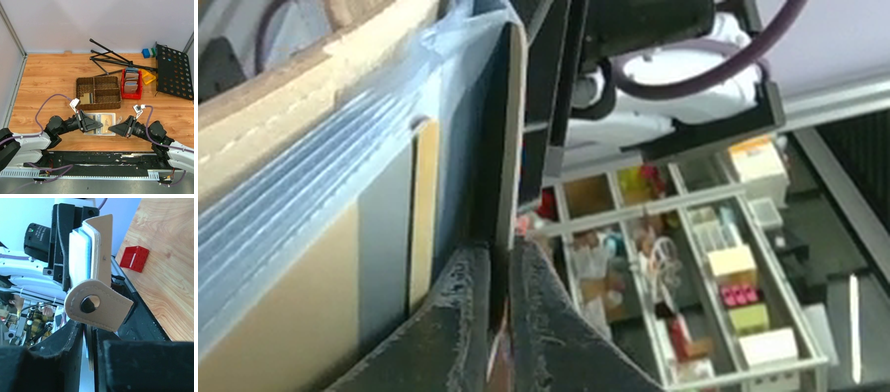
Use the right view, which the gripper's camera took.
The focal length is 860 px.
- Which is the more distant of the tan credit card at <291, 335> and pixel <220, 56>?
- Pixel <220, 56> is the more distant one.
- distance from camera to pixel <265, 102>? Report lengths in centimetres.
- Pixel <265, 102> sits about 8.5 centimetres away.
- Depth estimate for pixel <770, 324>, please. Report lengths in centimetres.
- Pixel <770, 324> sits about 441.4 centimetres away.
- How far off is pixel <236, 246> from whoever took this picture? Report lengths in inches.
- The depth is 3.3 inches.
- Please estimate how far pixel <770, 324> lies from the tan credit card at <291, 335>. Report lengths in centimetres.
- About 451.4 centimetres, straight-line.
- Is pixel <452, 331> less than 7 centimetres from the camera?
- No.
